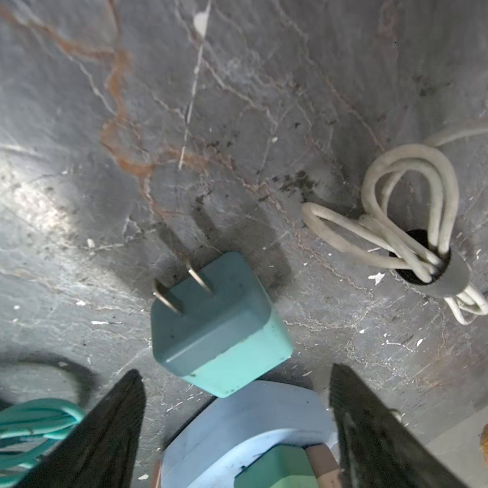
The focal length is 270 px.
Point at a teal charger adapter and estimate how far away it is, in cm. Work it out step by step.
Pixel: (215, 325)
Opposite edges: (160, 365), (269, 298)
Size in pixels = sqrt((269 - 160)^2 + (365 - 298)^2) = 128 px
Real size ≈ 4.2 cm
Depth = focal length * real size / size in pixels = 270 * 4.2 / 128 = 8.9 cm
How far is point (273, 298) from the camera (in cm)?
13.1
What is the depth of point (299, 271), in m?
0.126
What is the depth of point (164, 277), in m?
0.104
